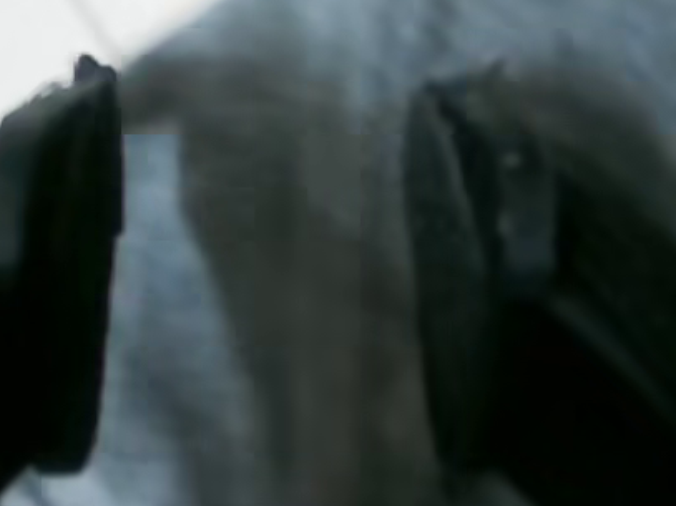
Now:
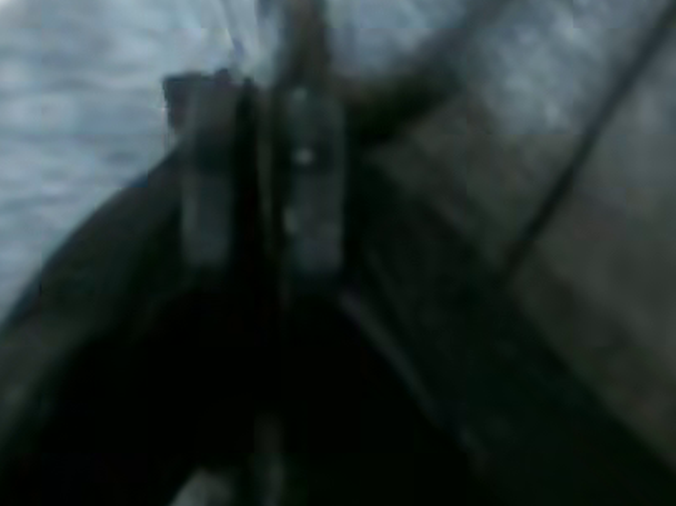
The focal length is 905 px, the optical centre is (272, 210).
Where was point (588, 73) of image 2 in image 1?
out of view
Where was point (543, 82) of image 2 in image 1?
out of view
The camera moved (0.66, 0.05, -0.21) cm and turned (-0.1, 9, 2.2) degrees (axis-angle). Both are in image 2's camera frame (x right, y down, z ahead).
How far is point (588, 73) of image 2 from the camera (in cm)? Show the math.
Same point in image 1: out of view, so can't triangulate
Depth by eye ~ 10.9 cm
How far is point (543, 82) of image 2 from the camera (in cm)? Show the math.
Same point in image 1: out of view, so can't triangulate
Depth by eye ~ 11.0 cm
